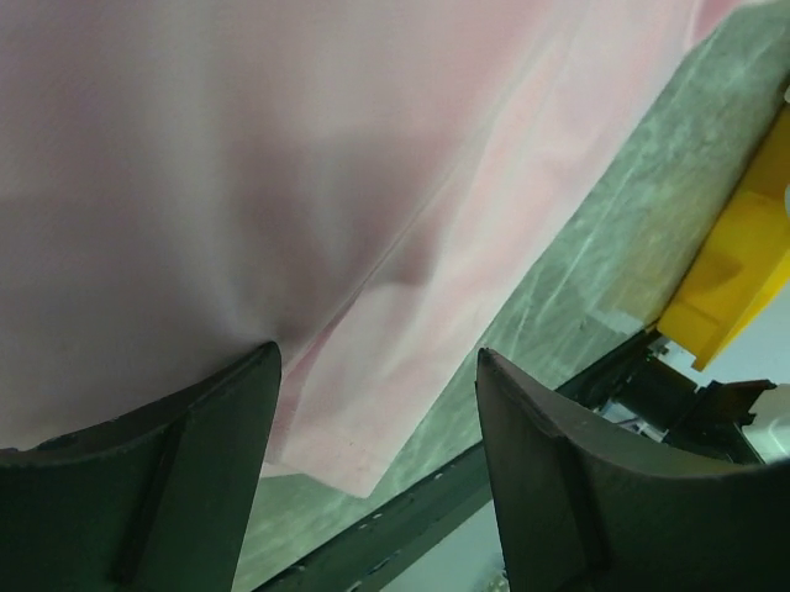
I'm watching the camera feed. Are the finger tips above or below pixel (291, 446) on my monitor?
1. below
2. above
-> 2. above
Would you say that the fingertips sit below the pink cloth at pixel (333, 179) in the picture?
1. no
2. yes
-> 2. yes
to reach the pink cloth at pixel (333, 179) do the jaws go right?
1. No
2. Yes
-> 1. No
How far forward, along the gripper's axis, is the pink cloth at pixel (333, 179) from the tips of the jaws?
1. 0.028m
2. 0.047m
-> 1. 0.028m
